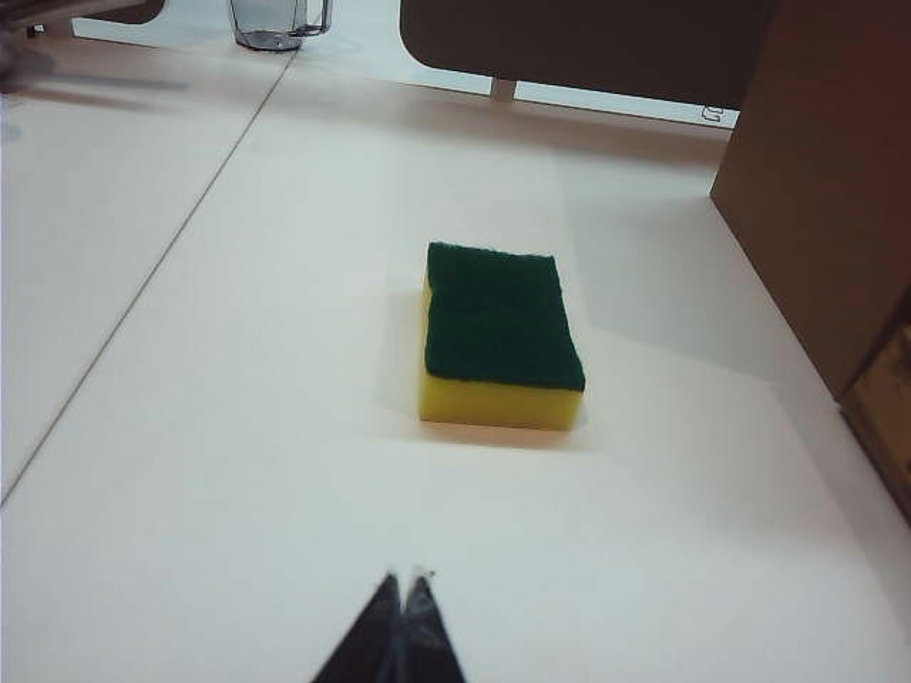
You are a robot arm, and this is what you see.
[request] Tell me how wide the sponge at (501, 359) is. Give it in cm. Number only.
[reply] 6.8
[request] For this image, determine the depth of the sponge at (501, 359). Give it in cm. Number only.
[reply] 28.0
